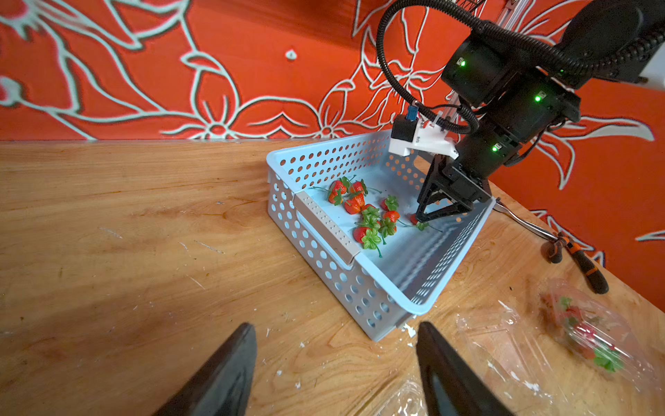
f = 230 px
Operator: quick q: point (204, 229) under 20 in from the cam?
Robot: yes
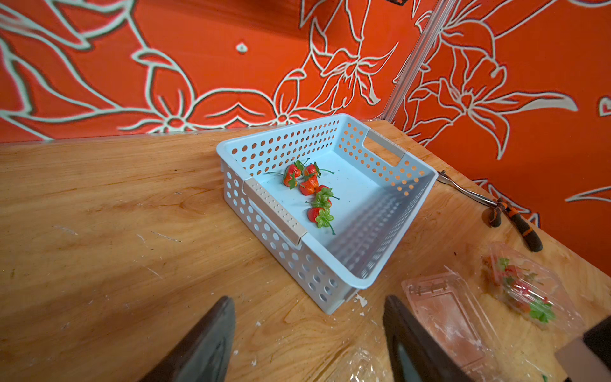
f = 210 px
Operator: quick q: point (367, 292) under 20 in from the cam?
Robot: yes
